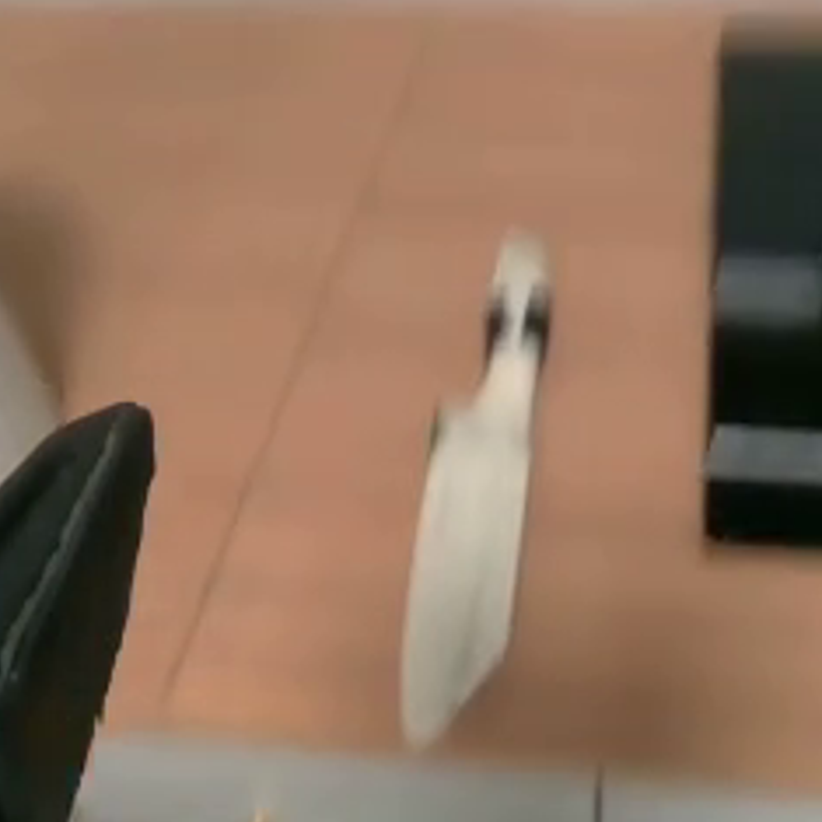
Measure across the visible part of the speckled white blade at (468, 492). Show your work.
True span ~ 4.1 cm
Edges: (424, 486), (525, 501)
Span in the image = sqrt((525 - 424)**2 + (501 - 486)**2) = 102 px
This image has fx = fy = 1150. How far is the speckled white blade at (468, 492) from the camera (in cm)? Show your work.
Depth = focal length * true span / span in the image = 1150 * 4.1 / 102 = 46.2 cm
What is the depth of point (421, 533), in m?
0.447
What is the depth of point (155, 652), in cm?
42.9
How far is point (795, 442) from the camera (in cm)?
48.0
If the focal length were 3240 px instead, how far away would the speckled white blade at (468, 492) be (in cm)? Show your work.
Depth = focal length * true span / span in the image = 3240 * 4.1 / 102 = 130.2 cm
